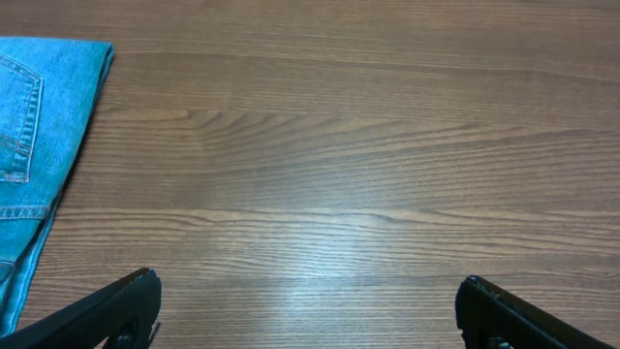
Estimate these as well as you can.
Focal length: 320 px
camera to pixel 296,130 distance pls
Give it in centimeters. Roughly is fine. 38
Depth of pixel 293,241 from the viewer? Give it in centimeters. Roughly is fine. 33
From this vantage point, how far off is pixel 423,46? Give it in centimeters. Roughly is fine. 46
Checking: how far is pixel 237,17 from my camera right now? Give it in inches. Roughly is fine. 17
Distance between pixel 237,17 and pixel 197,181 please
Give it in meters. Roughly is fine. 0.25
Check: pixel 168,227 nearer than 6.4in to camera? No
